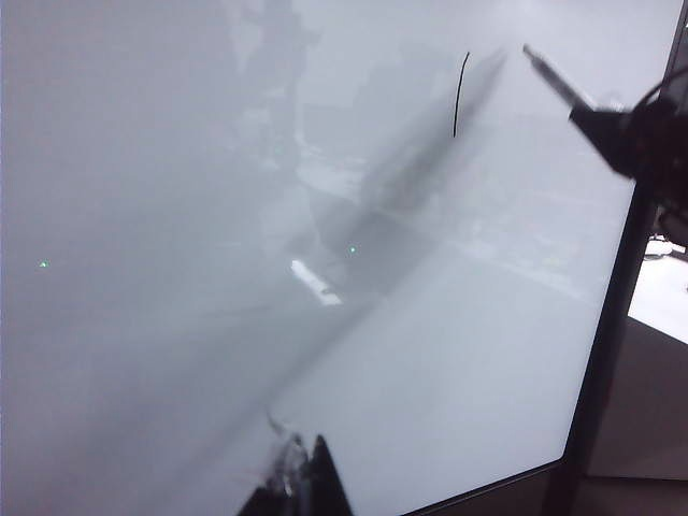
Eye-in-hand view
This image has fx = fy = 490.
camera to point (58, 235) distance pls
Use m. 0.321 metres.
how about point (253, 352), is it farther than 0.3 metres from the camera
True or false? True.
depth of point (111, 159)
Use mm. 315 millimetres.
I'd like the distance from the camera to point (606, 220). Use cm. 60.1 centimetres.
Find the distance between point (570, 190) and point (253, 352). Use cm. 38.8 centimetres.
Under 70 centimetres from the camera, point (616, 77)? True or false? True.
